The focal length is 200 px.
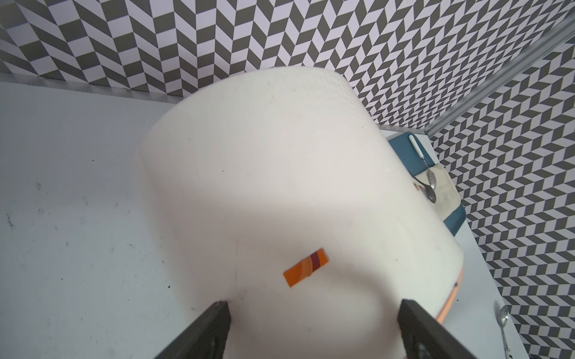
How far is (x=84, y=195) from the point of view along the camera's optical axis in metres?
0.259

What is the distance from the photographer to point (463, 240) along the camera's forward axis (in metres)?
0.578

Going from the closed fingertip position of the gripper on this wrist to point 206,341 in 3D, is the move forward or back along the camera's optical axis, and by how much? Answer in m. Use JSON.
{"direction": "back", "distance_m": 0.023}

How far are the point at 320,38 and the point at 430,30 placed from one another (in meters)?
0.224

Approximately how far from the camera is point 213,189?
0.359 ft

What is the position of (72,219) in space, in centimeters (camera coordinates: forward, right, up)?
(24.6, -27.7, -3.5)

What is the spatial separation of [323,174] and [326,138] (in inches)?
0.92

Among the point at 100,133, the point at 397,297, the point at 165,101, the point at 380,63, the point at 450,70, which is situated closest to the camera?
the point at 397,297

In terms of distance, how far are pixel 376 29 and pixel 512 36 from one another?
36.2 cm

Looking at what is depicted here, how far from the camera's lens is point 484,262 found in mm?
587

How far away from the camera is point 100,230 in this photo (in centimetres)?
25.2

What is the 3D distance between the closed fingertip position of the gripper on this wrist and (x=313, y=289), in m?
0.008

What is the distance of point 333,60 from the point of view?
404mm

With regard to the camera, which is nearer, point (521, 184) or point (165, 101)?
point (165, 101)

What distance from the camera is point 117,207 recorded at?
26.8cm

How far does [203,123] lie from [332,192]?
8.3 cm

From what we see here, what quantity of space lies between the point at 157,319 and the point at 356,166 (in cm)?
28.9

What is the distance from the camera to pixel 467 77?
0.545m

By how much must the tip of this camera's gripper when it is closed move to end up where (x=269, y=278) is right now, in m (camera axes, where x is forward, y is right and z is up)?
(0.003, -0.014, 0.009)

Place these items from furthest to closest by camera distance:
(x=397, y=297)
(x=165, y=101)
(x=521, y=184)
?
(x=521, y=184)
(x=165, y=101)
(x=397, y=297)

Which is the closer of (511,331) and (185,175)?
(185,175)

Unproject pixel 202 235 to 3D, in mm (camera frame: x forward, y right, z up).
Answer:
(109, -52, -24)

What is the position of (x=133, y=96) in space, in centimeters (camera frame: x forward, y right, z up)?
(34.4, -28.4, 14.8)

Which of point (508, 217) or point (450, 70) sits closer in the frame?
point (450, 70)

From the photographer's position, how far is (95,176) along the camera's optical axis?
0.272 m

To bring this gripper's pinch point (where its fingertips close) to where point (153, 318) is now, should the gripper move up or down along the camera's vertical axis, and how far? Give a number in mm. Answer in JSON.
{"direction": "down", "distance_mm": 98}

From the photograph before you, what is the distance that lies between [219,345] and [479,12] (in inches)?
24.21
